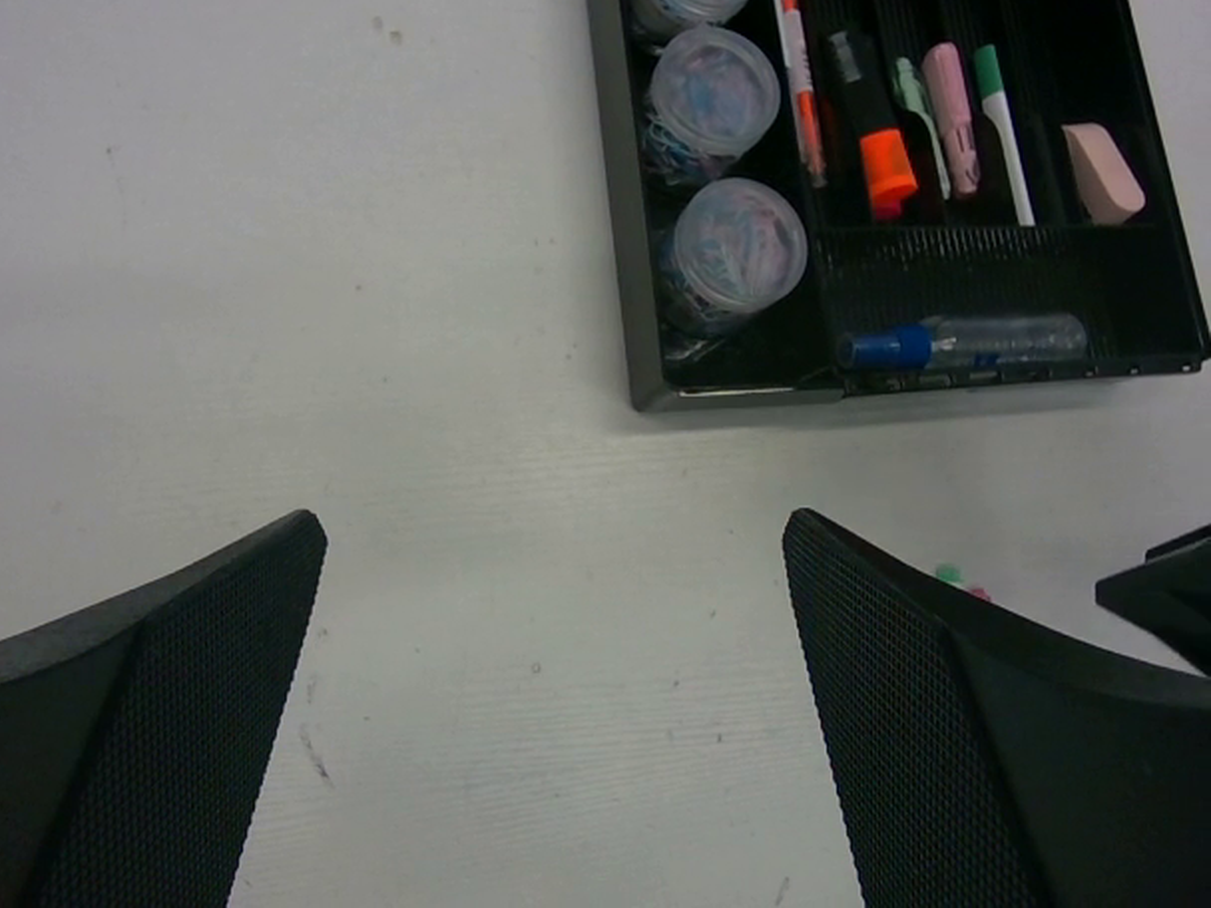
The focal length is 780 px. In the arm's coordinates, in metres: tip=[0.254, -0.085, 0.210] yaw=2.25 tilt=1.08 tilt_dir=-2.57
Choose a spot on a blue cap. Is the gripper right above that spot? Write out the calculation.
Blue cap: at (903, 349)
Going straight down, the gripper lands at: (469, 594)
Offset right in the picture ≈ 0.203 m
Offset up in the picture ≈ 0.118 m
Picture right, in the arm's axes = (cos(yaw), sin(yaw)) = (cos(2.25), sin(2.25)) = (-0.628, 0.778)
Picture up, in the arm's axes = (-sin(yaw), cos(yaw)) = (-0.778, -0.628)
Move = offset right × picture right + offset up × picture up = 0.203 × (-0.628, 0.778) + 0.118 × (-0.778, -0.628) = (-0.219, 0.084) m
Goal = tip + move = (0.254, -0.085) + (-0.219, 0.084) = (0.035, -0.001) m
Length of the move = √((-0.219)² + 0.084²) = 0.235 m
Lined up (within 0.02 m)? 0.235 ≥ 0.02, so no
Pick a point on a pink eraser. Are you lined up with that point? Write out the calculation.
Pink eraser: at (1112, 192)
Going straight down, the gripper lands at: (469, 594)
Offset right in the picture ≈ 0.324 m
Offset up in the picture ≈ 0.209 m
Picture right, in the arm's axes = (cos(yaw), sin(yaw)) = (cos(2.25), sin(2.25)) = (-0.628, 0.778)
Picture up, in the arm's axes = (-sin(yaw), cos(yaw)) = (-0.778, -0.628)
Move = offset right × picture right + offset up × picture up = 0.324 × (-0.628, 0.778) + 0.209 × (-0.778, -0.628) = (-0.366, 0.121) m
Goal = tip + move = (0.254, -0.085) + (-0.366, 0.121) = (-0.112, 0.036) m
Length of the move = √((-0.366)² + 0.121²) = 0.385 m
Lined up (within 0.02 m)? 0.385 ≥ 0.02, so no
